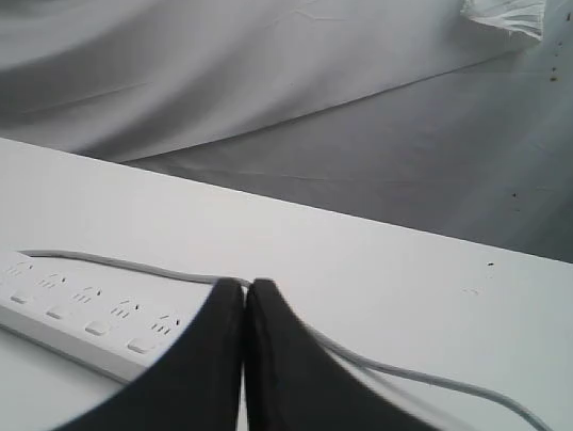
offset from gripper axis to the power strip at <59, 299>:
Left by 15.1 centimeters, then down by 16.6 centimeters
